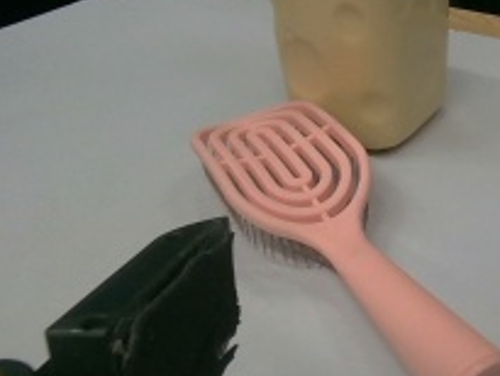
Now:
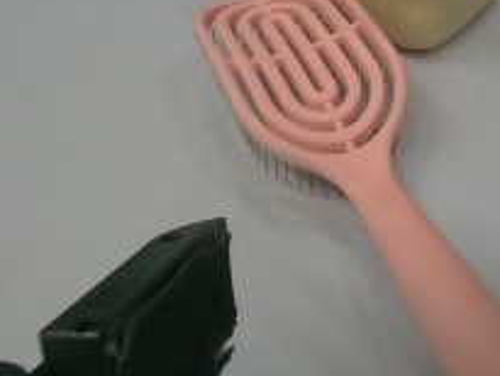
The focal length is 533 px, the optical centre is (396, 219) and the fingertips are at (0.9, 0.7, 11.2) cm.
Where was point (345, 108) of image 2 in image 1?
[319, 189]
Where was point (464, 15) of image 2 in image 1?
[417, 119]
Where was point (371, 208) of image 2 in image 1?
[346, 261]
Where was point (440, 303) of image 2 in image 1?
[407, 320]
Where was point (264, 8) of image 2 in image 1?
[250, 126]
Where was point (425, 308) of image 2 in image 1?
[396, 329]
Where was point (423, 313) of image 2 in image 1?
[394, 334]
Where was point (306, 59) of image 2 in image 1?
[284, 156]
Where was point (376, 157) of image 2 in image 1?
[348, 222]
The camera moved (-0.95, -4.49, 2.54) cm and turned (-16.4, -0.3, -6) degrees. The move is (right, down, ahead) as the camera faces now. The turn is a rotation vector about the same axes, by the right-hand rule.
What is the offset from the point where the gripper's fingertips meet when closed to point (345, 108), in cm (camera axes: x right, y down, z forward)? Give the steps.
Match in image 1: (319, 189)
Lens distortion: small
With the camera's turn undone = (319, 189) rotated by (16.4, 0.3, 6) degrees = (329, 21)
Parallax in y = 21 - 108 = -87 px
Pixels from centre = 21 - 219 = -198 px
Depth = (focal length · move down - pixels from centre · move ahead) / parallax = (533 · (-4.49) - (-198) · 2.54) / (-87) = (-2393.17 - (-502.92)) / (-87) = -1890.25 / (-87) = 21.7 cm
Right of the camera = (x - centre x) · depth / focal length = (345 - 396) · 21.7 / 533 = -2.1 cm
Down from the camera = (y - centre y) · depth / focal length = (108 - 219) · 21.7 / 533 = -4.5 cm
From the fingertips = (right, down, depth) - fingertips = (-2.1, -4.5, 21.7) - (0.9, 0.7, 11.2) = (-3.0, -5.2, 10.5) cm
Is that point where the fingertips would close? no
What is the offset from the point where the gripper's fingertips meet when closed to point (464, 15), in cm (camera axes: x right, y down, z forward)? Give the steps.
Match in image 1: (417, 119)
Lens distortion: small
With the camera's turn undone = (417, 119) rotated by (16.4, 0.3, 6) degrees = (442, -49)
Parallax in y = -49 - 15 = -64 px
Pixels from centre = -49 - 219 = -268 px
Depth = (focal length · move down - pixels from centre · move ahead) / parallax = (533 · (-4.49) - (-268) · 2.54) / (-64) = (-2393.17 - (-680.72)) / (-64) = -1712.45 / (-64) = 26.8 cm
Right of the camera = (x - centre x) · depth / focal length = (464 - 396) · 26.8 / 533 = 3.4 cm
Down from the camera = (y - centre y) · depth / focal length = (15 - 219) · 26.8 / 533 = -10.3 cm
From the fingertips = (right, down, depth) - fingertips = (3.4, -10.3, 26.8) - (0.9, 0.7, 11.2) = (2.5, -11.0, 15.6) cm
Is that point where the fingertips would close? no
